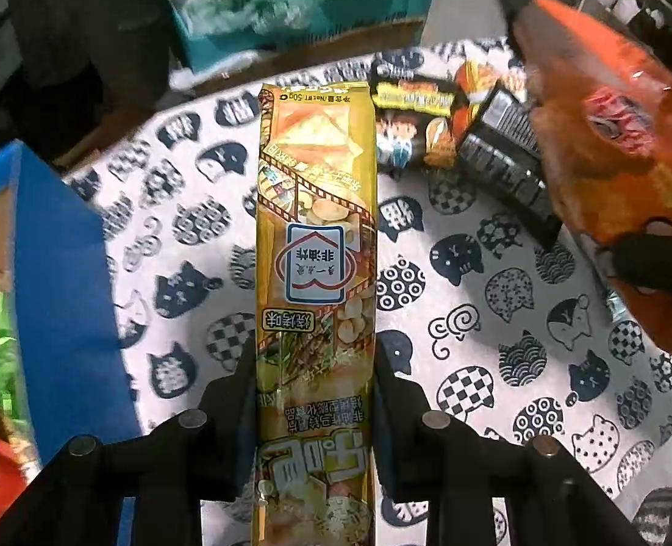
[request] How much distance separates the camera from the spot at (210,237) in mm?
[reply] 242 mm.
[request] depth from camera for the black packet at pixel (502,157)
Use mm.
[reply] 247 mm.
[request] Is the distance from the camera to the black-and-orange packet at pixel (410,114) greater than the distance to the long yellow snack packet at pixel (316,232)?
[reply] Yes.
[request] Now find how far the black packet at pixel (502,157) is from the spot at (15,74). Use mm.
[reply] 620 mm.
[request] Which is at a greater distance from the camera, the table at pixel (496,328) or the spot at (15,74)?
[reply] The spot at (15,74).
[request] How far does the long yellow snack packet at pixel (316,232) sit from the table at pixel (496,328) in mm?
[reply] 185 mm.
